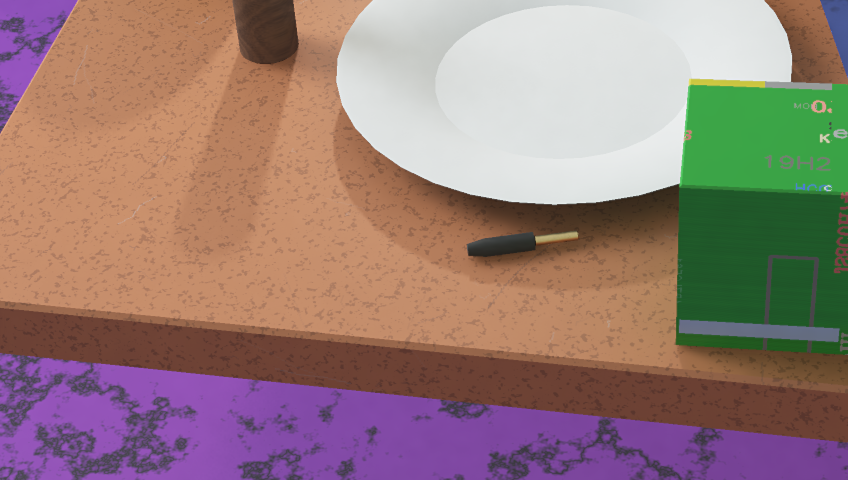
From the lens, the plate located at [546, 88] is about thirty-five inches away.
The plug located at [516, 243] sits thirty-one inches from the camera.
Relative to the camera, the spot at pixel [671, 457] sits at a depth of sixty-nine inches.
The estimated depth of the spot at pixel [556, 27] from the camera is thirty-six inches.
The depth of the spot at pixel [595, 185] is thirty-two inches.
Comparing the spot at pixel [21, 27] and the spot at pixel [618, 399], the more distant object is the spot at pixel [21, 27].
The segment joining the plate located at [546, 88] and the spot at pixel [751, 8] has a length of four inches.
